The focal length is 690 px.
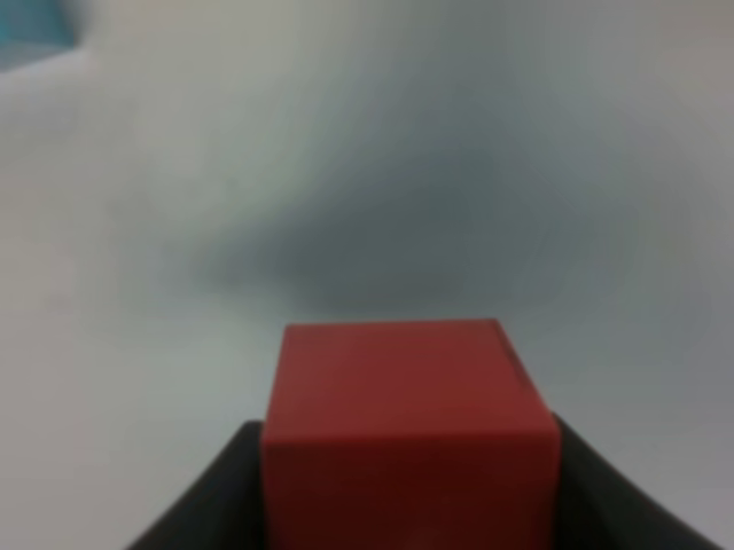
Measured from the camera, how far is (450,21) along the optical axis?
181 mm

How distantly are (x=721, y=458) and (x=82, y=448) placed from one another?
17.5 cm

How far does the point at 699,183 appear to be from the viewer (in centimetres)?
19.1

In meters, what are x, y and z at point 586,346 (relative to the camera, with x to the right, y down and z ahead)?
(0.064, 0.019, 0.201)

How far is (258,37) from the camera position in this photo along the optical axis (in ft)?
0.59

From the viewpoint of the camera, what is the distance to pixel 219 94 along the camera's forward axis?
0.601 ft

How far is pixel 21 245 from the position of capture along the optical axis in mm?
195

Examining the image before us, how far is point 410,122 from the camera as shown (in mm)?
186

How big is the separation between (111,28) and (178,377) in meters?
0.10

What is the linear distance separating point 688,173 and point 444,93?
0.232ft

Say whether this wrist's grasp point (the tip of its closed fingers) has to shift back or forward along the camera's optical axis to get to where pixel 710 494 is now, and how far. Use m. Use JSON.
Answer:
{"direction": "back", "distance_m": 0.023}

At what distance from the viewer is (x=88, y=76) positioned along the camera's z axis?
0.599 feet

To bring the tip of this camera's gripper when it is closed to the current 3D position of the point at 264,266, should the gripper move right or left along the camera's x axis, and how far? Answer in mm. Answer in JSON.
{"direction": "left", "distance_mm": 33}

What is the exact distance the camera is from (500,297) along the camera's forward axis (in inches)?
7.78

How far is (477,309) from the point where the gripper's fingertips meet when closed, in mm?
86

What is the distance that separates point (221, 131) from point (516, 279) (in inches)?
3.59

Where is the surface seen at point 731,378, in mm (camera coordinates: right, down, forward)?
(107, 29, 204)

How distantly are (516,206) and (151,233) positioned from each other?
10.1cm

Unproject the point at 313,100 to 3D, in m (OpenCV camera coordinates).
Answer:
(-0.014, -0.048, 0.185)

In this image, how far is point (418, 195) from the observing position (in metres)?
0.19

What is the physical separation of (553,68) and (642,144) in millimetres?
32

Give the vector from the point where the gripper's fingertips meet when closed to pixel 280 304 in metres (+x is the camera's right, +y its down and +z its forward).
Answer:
(-0.029, -0.024, 0.077)
